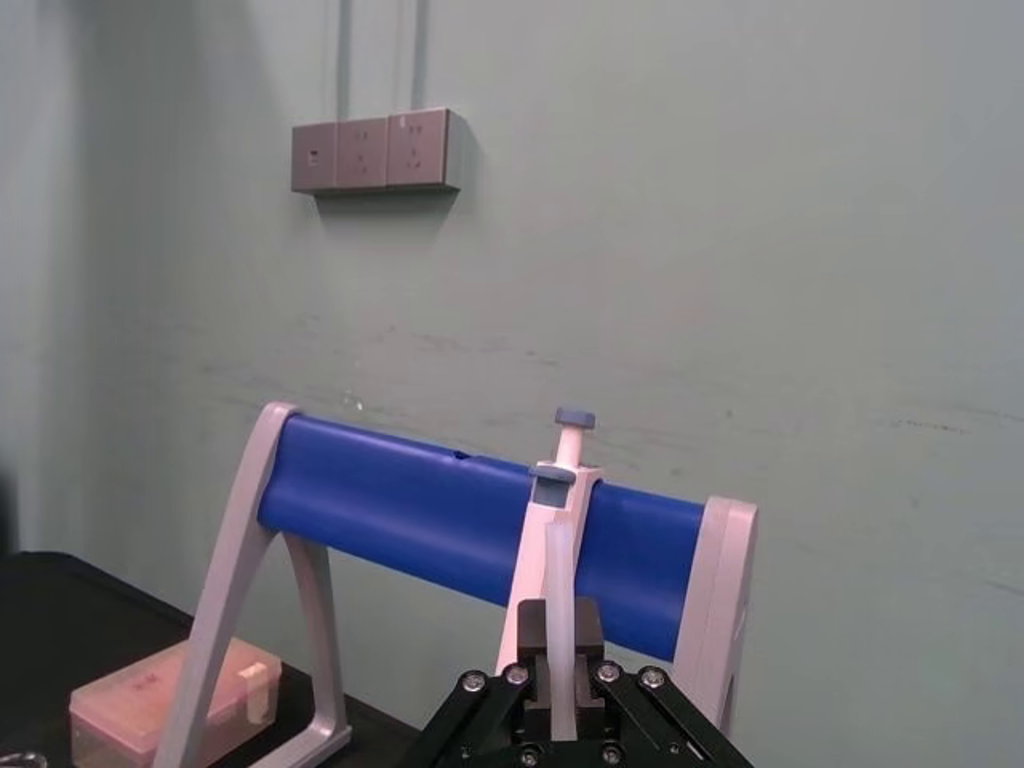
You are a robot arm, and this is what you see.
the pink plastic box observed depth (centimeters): 41.6
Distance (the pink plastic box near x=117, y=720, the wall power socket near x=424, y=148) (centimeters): 62.7
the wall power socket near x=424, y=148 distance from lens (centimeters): 74.5
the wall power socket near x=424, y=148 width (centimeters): 9.5
